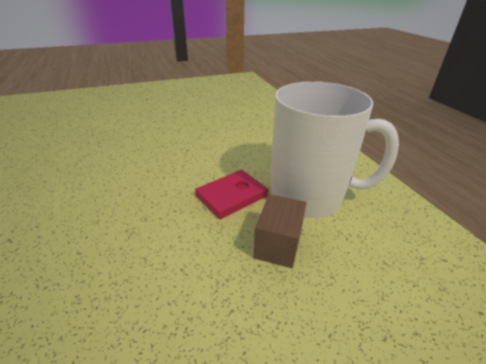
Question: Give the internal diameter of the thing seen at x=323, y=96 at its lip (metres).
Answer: ~0.08 meters

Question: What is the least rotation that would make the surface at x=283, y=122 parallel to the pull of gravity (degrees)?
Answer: ~0°

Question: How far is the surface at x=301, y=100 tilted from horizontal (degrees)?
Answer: ~90°

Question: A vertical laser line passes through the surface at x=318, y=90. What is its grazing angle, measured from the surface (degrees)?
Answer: ~0°

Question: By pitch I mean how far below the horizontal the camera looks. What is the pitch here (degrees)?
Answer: ~36°

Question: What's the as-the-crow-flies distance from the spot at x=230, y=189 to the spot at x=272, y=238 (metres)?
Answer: ~0.09 meters

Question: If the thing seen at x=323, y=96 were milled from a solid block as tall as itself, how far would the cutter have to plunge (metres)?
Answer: ~0.10 meters

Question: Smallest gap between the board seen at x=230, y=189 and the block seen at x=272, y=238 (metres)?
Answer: ~0.03 meters

